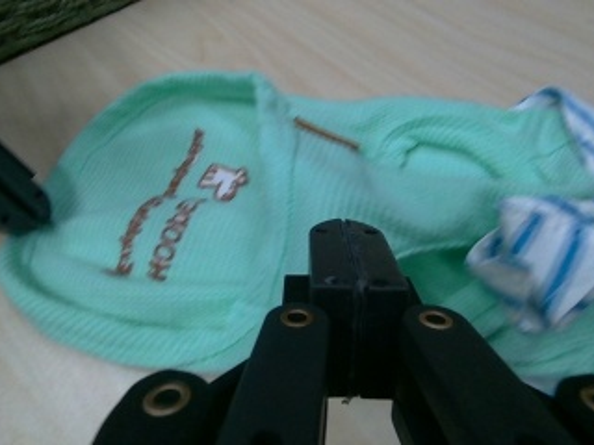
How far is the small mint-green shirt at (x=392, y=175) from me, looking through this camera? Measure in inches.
Estimated at 7.2 in.
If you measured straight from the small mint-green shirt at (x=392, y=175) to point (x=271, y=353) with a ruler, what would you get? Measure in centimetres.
My estimate is 13.6 cm.
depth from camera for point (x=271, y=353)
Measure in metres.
Roughly 0.061 m.
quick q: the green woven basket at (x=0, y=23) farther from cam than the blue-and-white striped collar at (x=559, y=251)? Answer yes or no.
Yes.
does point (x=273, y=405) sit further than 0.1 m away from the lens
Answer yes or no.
No.
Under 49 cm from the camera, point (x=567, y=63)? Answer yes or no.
Yes.
